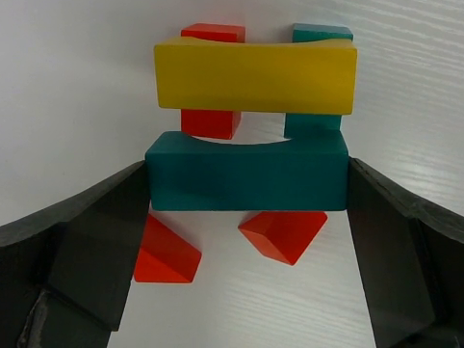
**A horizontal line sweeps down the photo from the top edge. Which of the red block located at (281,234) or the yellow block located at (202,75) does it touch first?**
the yellow block

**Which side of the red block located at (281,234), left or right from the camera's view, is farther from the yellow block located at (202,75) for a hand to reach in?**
right

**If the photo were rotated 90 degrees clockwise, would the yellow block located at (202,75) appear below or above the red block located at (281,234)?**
above

